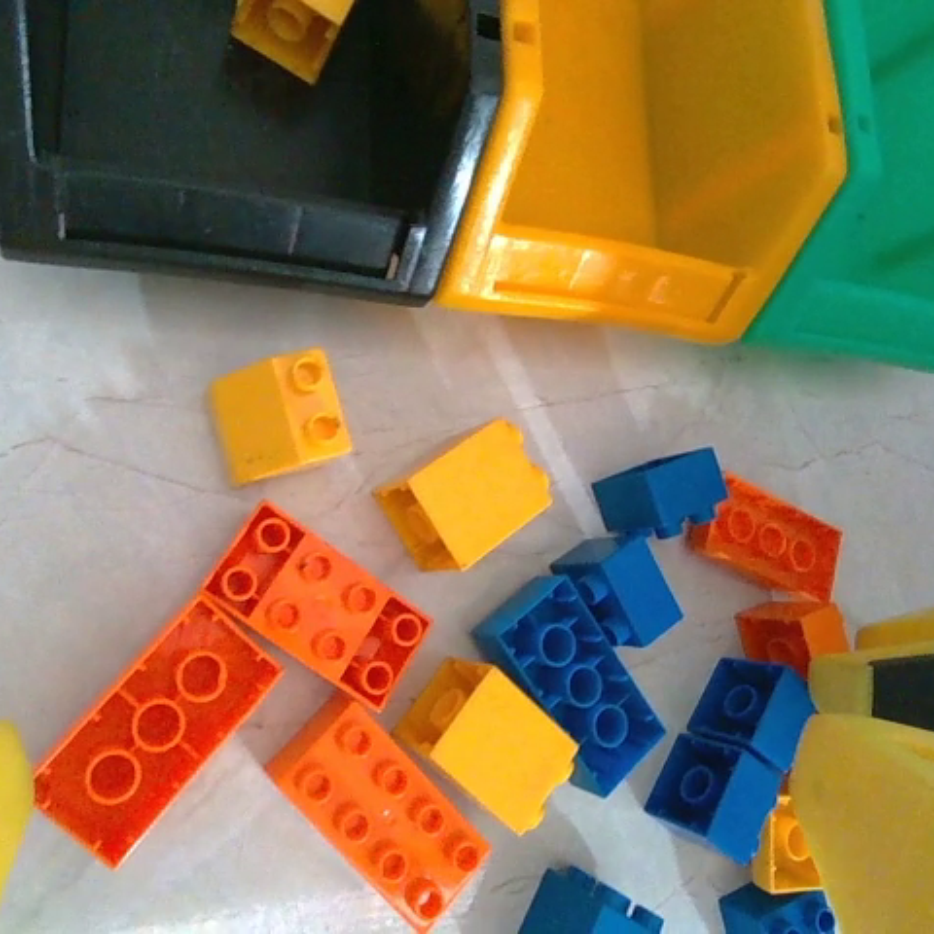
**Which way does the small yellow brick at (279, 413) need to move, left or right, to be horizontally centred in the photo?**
right

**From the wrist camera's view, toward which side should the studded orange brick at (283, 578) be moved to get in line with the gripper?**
right

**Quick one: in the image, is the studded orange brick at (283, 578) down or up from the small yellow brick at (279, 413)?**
down

